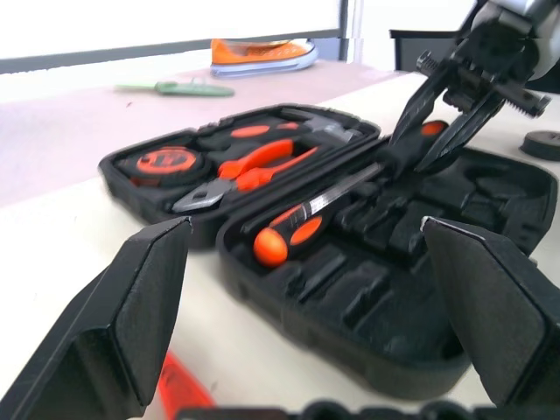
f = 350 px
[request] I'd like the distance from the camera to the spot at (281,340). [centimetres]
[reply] 15.5
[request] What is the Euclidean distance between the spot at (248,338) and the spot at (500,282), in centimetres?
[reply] 11.2
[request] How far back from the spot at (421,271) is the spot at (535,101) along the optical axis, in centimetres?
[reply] 4.3
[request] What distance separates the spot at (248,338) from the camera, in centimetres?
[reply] 15.5
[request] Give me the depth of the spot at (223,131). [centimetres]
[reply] 32.0
